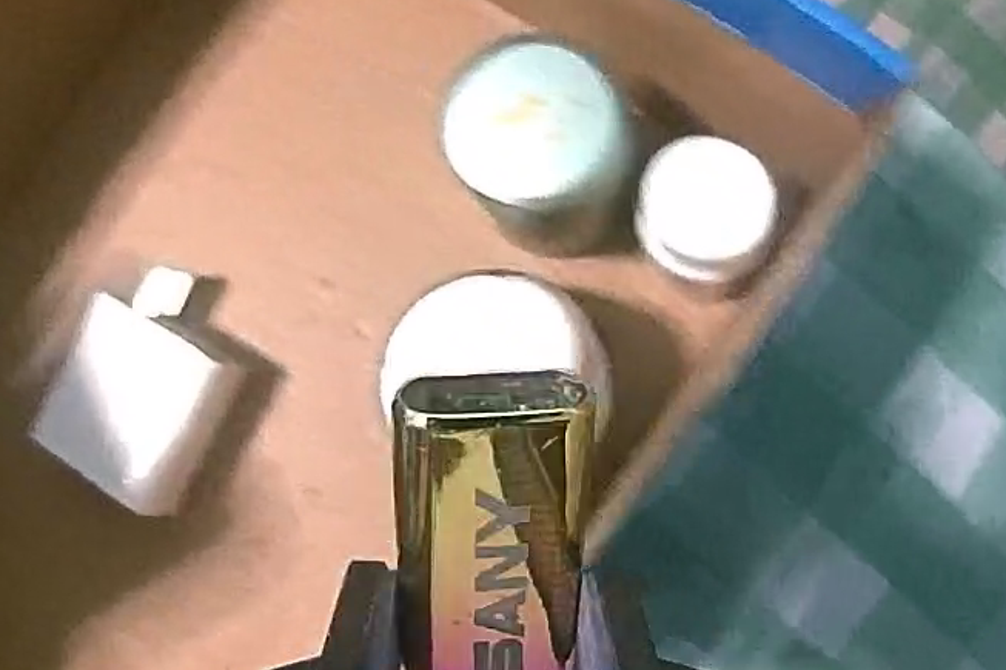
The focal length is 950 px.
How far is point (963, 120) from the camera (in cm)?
56.0
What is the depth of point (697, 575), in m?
0.257
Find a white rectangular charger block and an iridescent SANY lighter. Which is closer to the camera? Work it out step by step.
White rectangular charger block: at (137, 404), depth ~ 25.6 cm
Iridescent SANY lighter: at (496, 452), depth ~ 11.0 cm
Comparison: 11.0 < 25.6
Answer: iridescent SANY lighter
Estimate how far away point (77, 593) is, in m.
0.283
